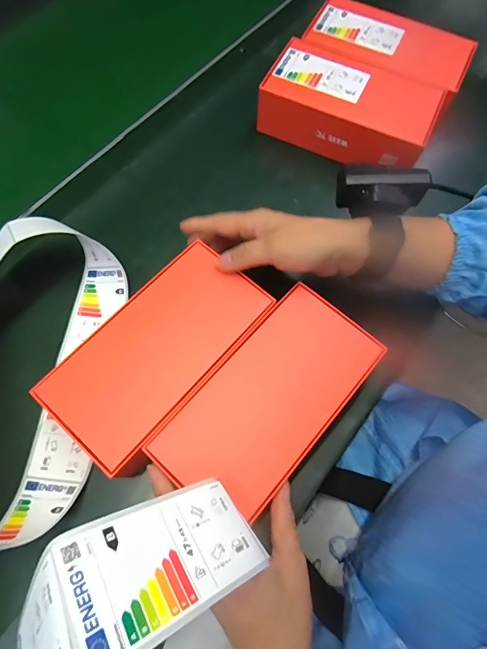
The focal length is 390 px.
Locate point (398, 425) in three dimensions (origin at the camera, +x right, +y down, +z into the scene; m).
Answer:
(0.170, 0.111, 0.423)

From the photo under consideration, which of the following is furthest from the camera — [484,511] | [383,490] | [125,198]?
[125,198]

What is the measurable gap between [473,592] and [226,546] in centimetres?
13.7

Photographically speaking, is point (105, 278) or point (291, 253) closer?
point (291, 253)

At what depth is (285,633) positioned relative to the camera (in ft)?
0.80

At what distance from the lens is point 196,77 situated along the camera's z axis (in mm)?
483

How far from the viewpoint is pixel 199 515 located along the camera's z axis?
20.5 cm

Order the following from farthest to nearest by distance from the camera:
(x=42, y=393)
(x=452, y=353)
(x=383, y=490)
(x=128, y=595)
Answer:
1. (x=452, y=353)
2. (x=383, y=490)
3. (x=42, y=393)
4. (x=128, y=595)

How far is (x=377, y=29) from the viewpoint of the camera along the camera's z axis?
0.44 meters

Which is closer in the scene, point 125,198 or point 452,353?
point 125,198

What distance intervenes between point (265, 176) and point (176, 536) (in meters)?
0.37

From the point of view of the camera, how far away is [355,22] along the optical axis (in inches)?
17.56

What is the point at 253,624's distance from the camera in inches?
9.31

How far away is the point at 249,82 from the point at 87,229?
0.27m

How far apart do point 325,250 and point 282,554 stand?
217mm

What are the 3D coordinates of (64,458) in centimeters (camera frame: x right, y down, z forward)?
(-15.0, 11.3, 32.5)

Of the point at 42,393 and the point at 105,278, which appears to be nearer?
the point at 42,393

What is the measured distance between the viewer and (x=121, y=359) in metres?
0.31

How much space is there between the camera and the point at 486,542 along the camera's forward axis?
0.713 ft

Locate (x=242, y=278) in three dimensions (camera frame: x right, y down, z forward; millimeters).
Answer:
(-1, -39, 325)

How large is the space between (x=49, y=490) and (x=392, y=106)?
487mm

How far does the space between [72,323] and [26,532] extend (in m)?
0.18

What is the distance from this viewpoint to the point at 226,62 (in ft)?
1.61
